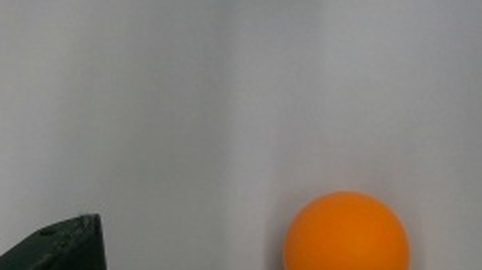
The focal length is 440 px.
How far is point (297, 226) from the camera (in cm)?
14.1
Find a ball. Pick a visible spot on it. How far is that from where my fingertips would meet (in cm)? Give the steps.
Where the fingertips would meet: pixel (319, 230), depth ≈ 11.4 cm
Ball: pixel (345, 254), depth ≈ 13.1 cm
Ahead = object depth - fingertip depth = 13.1 - 11.4 = 1.7 cm
Right of the fingertips ≈ 0.9 cm
Down from the fingertips ≈ 0.8 cm
Straight-line distance = √(ahead² + right² + down²) = √(1.7² + 0.9² + 0.8²) = 2.1 cm
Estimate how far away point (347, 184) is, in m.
0.169
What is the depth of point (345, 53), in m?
0.178
